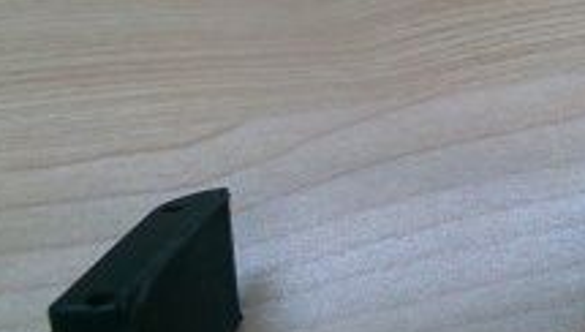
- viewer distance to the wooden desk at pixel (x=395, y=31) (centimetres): 13.6
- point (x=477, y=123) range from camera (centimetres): 11.9
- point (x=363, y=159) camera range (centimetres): 11.9
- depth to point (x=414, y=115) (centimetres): 12.3
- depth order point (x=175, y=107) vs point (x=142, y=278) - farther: point (x=175, y=107)
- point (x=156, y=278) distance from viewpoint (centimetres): 7.0
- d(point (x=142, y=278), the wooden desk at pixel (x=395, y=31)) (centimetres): 9.0
